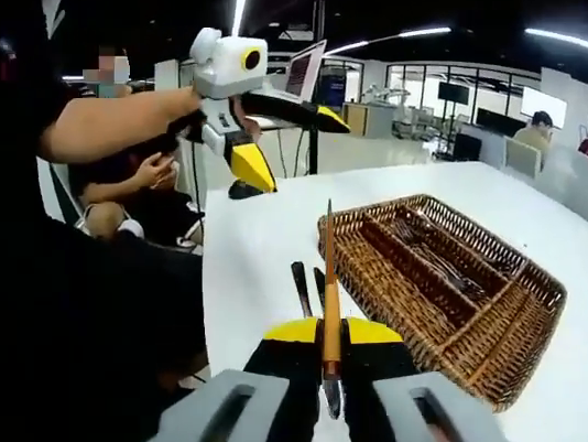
How far back from the lens is the spot at pixel (391, 258)? Roughly is fine.
318 mm
If I'm looking through this camera, how far away is the spot at pixel (257, 169)? Roughly is fine.
173 mm
Measure the spot at pixel (257, 169) to the spot at pixel (391, 258), straight line. Roughly is fine.
243 mm
Determine whether the spot at pixel (513, 268) is positioned at a distance of less than 200 mm from the camera.
no
From the viewpoint of this shot, is the spot at pixel (393, 127) under 2400 mm away?
no
